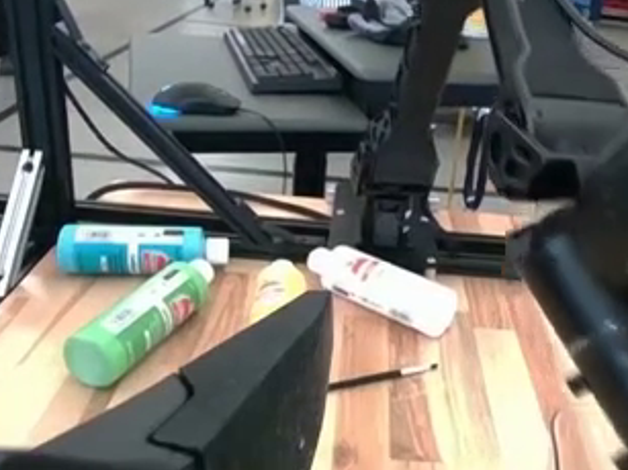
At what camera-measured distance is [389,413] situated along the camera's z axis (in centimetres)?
55.2

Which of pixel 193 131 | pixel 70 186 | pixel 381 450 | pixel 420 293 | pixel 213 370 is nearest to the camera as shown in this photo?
pixel 213 370

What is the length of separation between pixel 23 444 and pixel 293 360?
19.46 inches

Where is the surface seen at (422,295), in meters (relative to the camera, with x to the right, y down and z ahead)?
(0.106, 0.058, 0.640)

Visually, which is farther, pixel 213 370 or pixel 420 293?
pixel 420 293

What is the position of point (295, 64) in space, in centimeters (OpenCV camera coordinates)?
(-3.0, -30.3, 118.6)

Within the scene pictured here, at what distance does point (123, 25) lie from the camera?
4.38m

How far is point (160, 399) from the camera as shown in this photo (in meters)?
0.07

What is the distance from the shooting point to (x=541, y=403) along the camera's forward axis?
569 millimetres

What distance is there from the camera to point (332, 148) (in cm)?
104.2

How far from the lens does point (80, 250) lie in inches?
27.56

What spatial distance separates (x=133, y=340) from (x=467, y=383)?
0.938ft

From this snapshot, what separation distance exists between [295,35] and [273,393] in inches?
53.68

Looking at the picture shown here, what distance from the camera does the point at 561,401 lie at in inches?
22.41

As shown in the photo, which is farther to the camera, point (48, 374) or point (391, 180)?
point (391, 180)

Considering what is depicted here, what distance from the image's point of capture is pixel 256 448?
2.95 inches

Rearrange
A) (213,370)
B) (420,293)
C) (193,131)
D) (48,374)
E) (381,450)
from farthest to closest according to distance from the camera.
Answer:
1. (193,131)
2. (420,293)
3. (48,374)
4. (381,450)
5. (213,370)

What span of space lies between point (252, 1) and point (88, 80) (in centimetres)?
445.5

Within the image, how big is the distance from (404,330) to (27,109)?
0.43 metres

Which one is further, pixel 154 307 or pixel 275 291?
pixel 275 291

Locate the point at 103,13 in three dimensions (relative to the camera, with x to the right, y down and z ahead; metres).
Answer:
(-1.356, -1.458, 4.560)

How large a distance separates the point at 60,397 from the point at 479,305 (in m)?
0.40

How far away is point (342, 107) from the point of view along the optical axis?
3.602 feet
